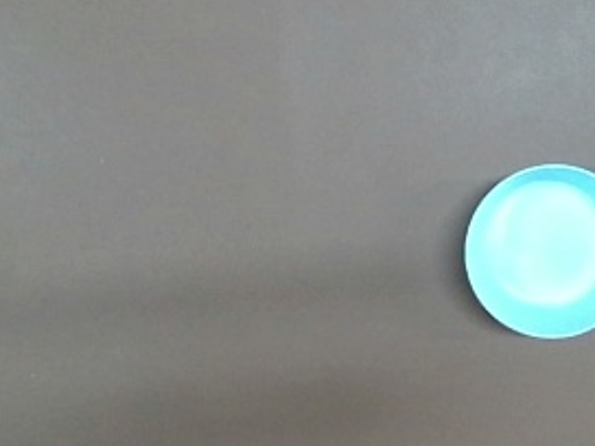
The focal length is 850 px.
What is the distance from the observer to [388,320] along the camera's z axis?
622mm

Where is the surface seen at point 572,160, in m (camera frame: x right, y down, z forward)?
(0.196, -0.045, 0.587)

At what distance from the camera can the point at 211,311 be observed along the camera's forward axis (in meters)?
0.646

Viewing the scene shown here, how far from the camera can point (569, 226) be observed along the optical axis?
0.589 metres

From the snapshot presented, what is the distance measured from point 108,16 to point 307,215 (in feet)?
0.656

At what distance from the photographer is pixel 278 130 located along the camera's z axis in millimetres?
623

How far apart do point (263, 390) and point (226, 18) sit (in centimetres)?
27.3

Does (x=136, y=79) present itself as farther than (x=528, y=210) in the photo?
Yes

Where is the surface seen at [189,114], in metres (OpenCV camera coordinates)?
(-0.076, -0.077, 0.634)

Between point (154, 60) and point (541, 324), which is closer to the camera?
point (541, 324)

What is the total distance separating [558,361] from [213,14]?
35.4cm

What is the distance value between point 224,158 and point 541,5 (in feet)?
0.821

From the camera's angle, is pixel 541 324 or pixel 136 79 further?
pixel 136 79

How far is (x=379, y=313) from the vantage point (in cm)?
62.3

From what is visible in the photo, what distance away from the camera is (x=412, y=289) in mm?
616

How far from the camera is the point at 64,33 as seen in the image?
0.645 metres

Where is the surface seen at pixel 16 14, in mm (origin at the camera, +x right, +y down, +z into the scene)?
(-198, -149, 650)

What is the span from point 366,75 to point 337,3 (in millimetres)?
54

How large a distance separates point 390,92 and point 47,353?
326 mm

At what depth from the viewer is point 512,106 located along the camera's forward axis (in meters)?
0.590

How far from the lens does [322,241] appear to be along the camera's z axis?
625 millimetres
